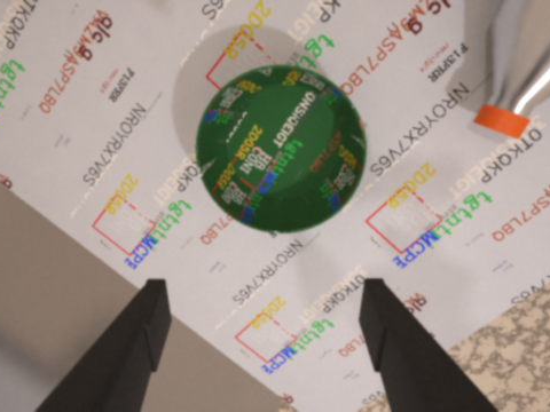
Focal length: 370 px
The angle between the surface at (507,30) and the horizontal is 76 degrees.
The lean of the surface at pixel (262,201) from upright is 29 degrees.
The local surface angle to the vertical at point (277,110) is 90 degrees.
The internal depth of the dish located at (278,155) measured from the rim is 4.2 centimeters.
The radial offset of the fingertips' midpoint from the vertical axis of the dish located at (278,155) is 1.3 centimeters.
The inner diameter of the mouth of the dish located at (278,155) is 11.6 centimeters.
